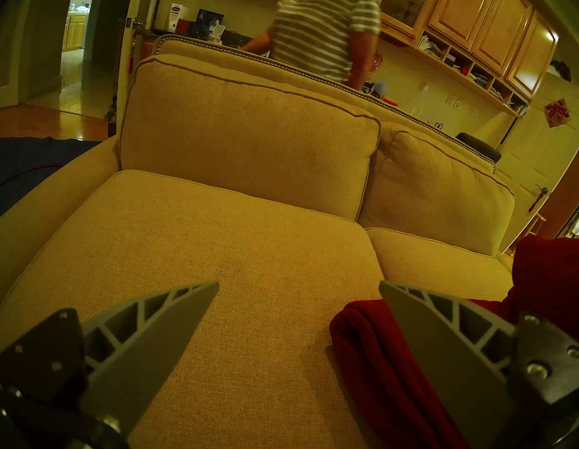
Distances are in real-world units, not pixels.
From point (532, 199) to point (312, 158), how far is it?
2.755 meters

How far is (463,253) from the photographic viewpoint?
68.5cm

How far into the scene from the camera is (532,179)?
2.010 meters

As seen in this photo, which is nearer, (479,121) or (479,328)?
(479,328)

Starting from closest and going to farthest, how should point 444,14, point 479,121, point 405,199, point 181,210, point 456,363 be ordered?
point 456,363 → point 181,210 → point 405,199 → point 444,14 → point 479,121

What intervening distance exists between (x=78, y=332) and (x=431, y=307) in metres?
0.103

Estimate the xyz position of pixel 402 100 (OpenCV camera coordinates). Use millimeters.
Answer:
(1004, -1098, 2035)

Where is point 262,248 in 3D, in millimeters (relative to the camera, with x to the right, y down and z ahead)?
(-45, 40, 411)

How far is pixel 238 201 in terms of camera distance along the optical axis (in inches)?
20.16

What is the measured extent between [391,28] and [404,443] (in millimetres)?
2146

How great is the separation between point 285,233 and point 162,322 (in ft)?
1.298

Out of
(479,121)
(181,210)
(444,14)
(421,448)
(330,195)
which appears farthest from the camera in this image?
(479,121)

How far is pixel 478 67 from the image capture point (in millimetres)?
1650

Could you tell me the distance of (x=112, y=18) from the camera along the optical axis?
187.2cm

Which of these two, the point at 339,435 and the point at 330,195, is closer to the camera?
the point at 339,435

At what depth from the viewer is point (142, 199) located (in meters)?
0.426

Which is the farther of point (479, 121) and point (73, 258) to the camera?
point (479, 121)

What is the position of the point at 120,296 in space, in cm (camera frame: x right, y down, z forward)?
(-19.9, 8.6, 27.3)

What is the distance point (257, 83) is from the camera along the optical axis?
56.5 centimetres

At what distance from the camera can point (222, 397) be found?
224mm

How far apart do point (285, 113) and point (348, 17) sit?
0.699 meters

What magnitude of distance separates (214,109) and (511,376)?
61.0 cm

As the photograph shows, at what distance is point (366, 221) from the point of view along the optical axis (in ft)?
2.332
